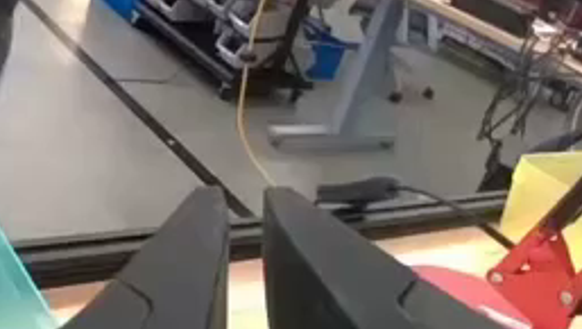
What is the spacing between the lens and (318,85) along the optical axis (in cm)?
372.0

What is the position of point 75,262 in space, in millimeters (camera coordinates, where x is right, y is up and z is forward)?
(-118, -54, 396)

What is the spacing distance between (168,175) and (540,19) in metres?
1.29

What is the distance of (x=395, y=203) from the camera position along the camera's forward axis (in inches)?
23.77

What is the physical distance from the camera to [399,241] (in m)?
0.59

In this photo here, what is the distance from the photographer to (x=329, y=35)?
3699 millimetres

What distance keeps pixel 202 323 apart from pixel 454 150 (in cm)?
364.9

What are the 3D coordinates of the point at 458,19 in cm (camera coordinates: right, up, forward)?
(50.4, 44.8, 231.3)

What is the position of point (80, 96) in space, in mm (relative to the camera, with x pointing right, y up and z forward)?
(-825, 263, 2779)

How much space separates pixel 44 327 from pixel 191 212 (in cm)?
20.2

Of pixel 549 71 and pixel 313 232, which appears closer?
pixel 313 232

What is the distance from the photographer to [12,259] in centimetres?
29.4

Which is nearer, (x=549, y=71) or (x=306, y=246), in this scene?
(x=306, y=246)

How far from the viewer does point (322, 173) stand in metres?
2.94

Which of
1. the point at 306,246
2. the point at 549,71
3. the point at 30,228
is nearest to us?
the point at 306,246

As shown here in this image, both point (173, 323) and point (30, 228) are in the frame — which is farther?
point (30, 228)

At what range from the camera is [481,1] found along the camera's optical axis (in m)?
2.34

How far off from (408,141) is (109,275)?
3216 mm

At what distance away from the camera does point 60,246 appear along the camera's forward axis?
398 millimetres

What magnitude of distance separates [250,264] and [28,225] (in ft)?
5.29

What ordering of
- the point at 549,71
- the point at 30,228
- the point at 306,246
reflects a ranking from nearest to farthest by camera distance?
the point at 306,246 < the point at 30,228 < the point at 549,71

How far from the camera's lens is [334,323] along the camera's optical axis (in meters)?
0.08

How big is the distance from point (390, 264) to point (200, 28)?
3482 mm
